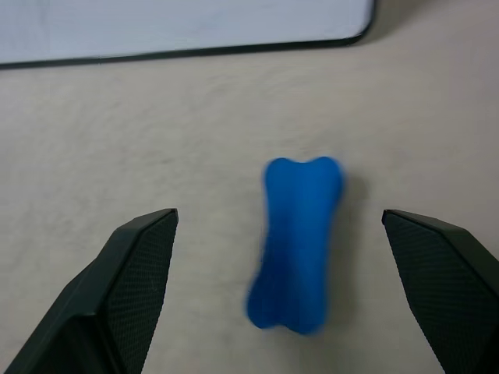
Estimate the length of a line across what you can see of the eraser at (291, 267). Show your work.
Physical size ≈ 7.4 cm
Edge pixels: (283, 325), (306, 161)
Size in the image = √((306 - 283)² + (325 - 161)²) = 166 px
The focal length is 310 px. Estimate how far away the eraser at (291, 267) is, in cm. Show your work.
Depth = focal length × physical size / size in the image = 310 × 7.4 / 166 = 13.8 cm
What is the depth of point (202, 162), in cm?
19.6
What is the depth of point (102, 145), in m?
0.217
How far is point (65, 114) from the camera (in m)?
0.232
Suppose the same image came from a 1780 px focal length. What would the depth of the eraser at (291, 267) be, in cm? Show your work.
Depth = focal length × physical size / size in the image = 1780 × 7.4 / 166 = 79.3 cm
